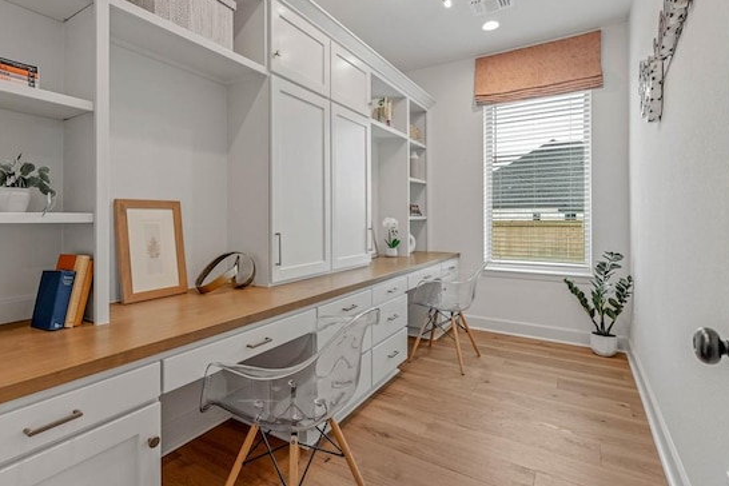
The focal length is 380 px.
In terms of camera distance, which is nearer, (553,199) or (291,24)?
(291,24)

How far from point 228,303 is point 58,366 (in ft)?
2.45

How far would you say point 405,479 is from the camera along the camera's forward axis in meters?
1.75

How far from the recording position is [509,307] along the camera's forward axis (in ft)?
12.7

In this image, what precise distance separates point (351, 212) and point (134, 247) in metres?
1.46

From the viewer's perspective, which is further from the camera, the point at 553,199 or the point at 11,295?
the point at 553,199

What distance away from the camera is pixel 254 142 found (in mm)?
2034

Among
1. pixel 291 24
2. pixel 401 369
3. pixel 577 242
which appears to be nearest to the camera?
pixel 291 24

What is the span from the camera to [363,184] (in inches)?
114

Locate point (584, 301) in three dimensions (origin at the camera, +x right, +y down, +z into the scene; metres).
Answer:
(1.83, 0.48, 3.36)

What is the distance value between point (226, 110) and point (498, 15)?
233 centimetres

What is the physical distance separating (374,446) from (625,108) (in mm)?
3311

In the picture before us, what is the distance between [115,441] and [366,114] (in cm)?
248

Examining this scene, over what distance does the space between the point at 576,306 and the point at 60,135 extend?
12.8 feet

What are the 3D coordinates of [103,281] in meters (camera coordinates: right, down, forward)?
(-0.92, 0.13, 1.30)

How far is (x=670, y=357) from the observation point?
1.83 metres

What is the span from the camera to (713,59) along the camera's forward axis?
1.20 m

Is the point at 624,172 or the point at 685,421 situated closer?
the point at 685,421

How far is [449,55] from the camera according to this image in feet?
12.5

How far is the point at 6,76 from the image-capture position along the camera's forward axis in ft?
3.61

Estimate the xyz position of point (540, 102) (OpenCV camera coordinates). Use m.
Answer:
(1.64, -1.33, 3.66)

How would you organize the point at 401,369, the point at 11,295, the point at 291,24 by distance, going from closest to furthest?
the point at 11,295, the point at 291,24, the point at 401,369

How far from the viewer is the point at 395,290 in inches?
105
